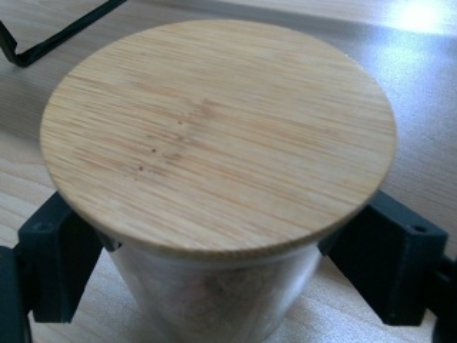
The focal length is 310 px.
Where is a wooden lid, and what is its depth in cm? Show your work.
Location: (217, 132)
Edge pixels: (42, 140), (394, 140)
Span in the image = 394 - 42 = 352 px
True span ≈ 7.1 cm
Distance from the camera = focal length * true span / span in the image = 310 * 7.1 / 352 = 6.3 cm
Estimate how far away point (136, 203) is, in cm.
5.4
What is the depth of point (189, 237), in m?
0.050
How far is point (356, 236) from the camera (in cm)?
8.1
